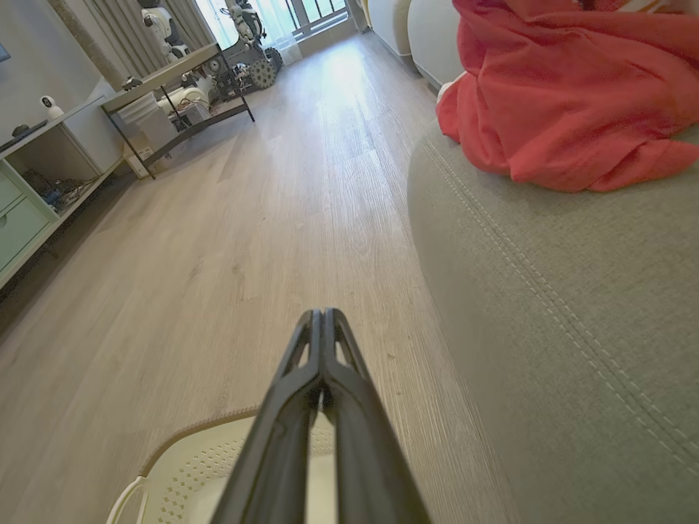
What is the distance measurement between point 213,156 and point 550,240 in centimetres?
211.6

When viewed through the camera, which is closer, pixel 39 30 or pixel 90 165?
pixel 90 165

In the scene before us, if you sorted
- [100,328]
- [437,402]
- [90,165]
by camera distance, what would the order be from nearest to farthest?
[437,402] → [100,328] → [90,165]

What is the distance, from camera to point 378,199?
1040 millimetres

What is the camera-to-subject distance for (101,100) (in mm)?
2078

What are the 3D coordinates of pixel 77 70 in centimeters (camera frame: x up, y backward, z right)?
(142.1, -246.2, -200.4)

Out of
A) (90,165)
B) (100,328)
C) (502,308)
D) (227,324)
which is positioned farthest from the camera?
(90,165)

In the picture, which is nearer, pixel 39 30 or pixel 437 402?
pixel 437 402

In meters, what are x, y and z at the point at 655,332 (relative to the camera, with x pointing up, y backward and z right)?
(-0.034, -0.184, 0.148)

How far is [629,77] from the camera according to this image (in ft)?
0.744

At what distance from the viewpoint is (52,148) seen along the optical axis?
185.6 centimetres

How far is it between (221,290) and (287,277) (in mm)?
211

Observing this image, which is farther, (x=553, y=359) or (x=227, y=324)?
(x=227, y=324)

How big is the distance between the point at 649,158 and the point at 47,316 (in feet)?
5.699

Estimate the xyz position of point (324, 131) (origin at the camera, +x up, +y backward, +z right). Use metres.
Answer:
(0.596, -1.645, -0.116)

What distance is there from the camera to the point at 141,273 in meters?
1.254

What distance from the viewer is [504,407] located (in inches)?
10.84

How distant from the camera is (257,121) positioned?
2249 millimetres

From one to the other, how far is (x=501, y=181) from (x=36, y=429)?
115.3cm

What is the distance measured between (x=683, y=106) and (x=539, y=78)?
3.26 inches

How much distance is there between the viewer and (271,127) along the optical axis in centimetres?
202.6

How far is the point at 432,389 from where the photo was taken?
1.888 ft

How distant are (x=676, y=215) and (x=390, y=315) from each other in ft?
1.724
